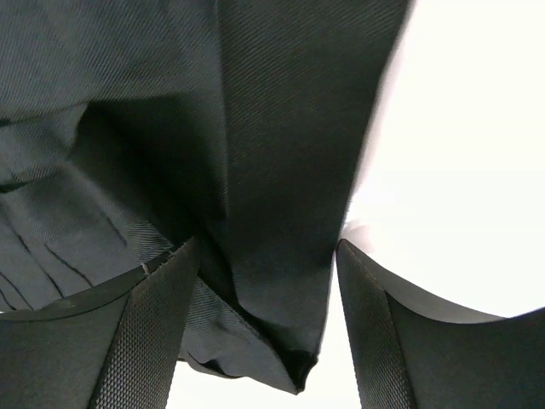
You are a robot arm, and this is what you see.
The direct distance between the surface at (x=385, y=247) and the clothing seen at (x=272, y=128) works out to 6.9cm.
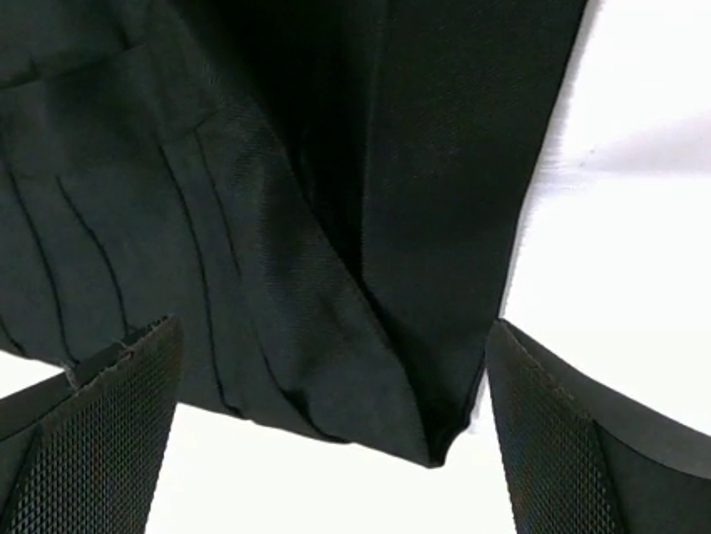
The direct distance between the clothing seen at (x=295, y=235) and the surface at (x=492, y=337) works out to 7.3cm.
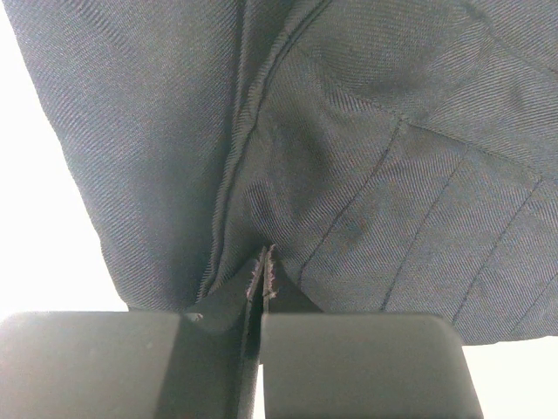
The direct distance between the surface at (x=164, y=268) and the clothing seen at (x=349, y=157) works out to 8.1cm.
